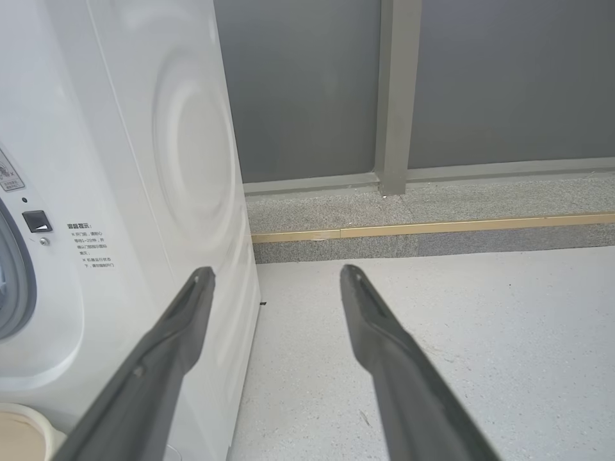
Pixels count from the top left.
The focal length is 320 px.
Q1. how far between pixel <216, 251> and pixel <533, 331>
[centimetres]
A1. 74 centimetres

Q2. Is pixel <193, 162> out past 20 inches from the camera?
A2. no

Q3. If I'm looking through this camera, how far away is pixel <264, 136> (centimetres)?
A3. 122 centimetres

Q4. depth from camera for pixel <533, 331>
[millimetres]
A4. 752 millimetres

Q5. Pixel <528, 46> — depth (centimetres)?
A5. 110 centimetres

